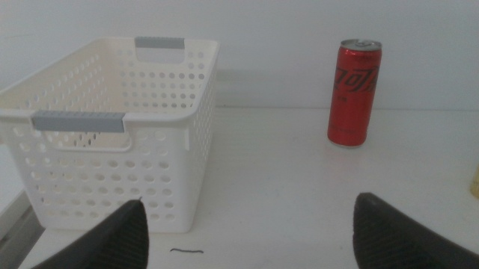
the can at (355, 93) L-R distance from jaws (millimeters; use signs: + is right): +153
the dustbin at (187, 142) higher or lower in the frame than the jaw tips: higher
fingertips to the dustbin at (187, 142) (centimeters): 18
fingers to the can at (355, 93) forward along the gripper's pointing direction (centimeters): 34
